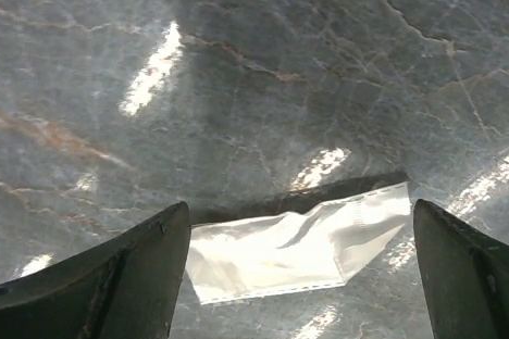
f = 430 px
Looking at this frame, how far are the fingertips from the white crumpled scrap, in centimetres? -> Approximately 2.4cm.
